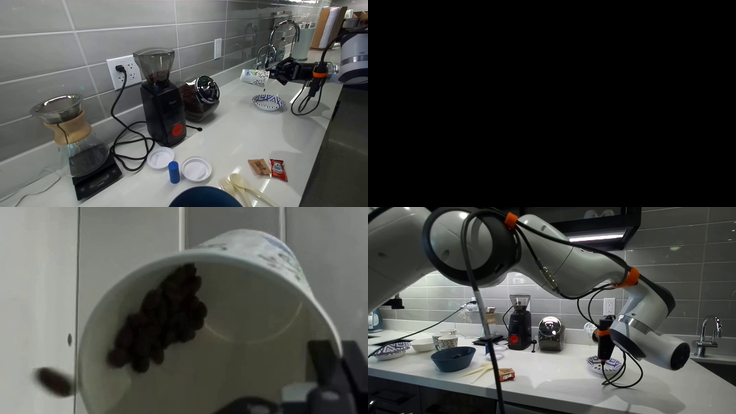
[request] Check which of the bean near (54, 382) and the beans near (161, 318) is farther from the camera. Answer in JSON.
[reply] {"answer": "bean"}
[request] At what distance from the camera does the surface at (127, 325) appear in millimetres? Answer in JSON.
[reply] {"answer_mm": 190}
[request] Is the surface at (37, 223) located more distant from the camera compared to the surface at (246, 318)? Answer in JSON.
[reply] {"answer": true}
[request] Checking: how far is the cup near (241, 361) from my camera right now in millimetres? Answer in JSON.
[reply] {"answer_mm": 224}
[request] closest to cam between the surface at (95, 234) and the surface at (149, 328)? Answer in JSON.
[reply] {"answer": "surface at (149, 328)"}
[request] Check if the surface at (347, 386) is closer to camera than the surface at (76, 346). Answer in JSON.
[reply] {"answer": true}
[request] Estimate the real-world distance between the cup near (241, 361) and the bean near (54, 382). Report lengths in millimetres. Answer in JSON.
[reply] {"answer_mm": 249}
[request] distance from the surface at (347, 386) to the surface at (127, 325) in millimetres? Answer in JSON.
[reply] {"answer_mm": 88}
